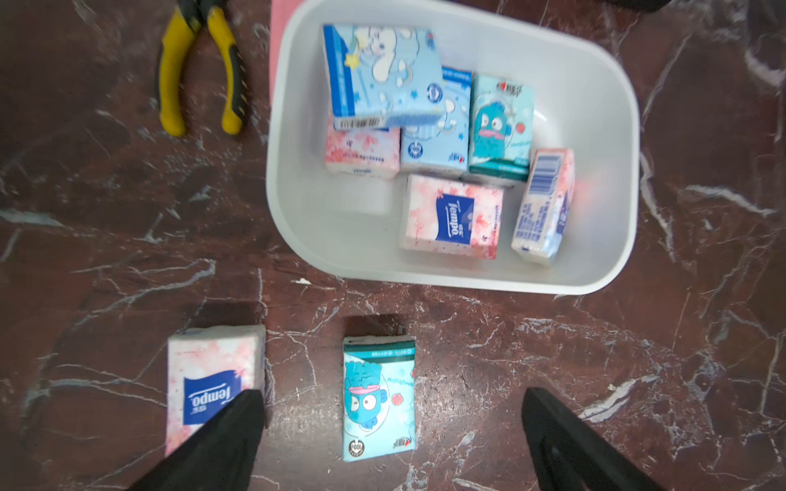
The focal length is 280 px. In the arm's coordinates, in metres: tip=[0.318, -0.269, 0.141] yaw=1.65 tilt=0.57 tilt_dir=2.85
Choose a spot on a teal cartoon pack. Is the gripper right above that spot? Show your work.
Teal cartoon pack: at (378, 359)
Spot straight below the gripper: (356, 321)
Error right in the image ≈ 0.012 m
Error up in the image ≈ -0.020 m
Image right, in the arm's axes = (cos(yaw), sin(yaw)) = (cos(1.65), sin(1.65)) = (-0.079, 0.997)
Image up, in the arm's axes = (-sin(yaw), cos(yaw)) = (-0.997, -0.079)
Move = error right × image right + error up × image up = 0.012 × (-0.079, 0.997) + (-0.020) × (-0.997, -0.079) = (0.019, 0.014) m
Target = tip + move = (0.318, -0.269) + (0.019, 0.014) = (0.337, -0.255) m
Distance to move = √(0.019² + 0.014²) = 0.024 m
Lined up (within 0.02 m)? 0.024 ≥ 0.02, so no
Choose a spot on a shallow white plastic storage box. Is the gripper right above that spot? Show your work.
Shallow white plastic storage box: at (337, 215)
Spot straight below the gripper: (356, 321)
Error right in the image ≈ -0.017 m
Error up in the image ≈ 0.078 m
Image right, in the arm's axes = (cos(yaw), sin(yaw)) = (cos(1.65), sin(1.65)) = (-0.079, 0.997)
Image up, in the arm's axes = (-sin(yaw), cos(yaw)) = (-0.997, -0.079)
Move = error right × image right + error up × image up = -0.017 × (-0.079, 0.997) + 0.078 × (-0.997, -0.079) = (-0.076, -0.023) m
Target = tip + move = (0.318, -0.269) + (-0.076, -0.023) = (0.242, -0.292) m
Distance to move = √((-0.076)² + (-0.023)²) = 0.079 m
Lined up (within 0.02 m)? 0.079 ≥ 0.02, so no
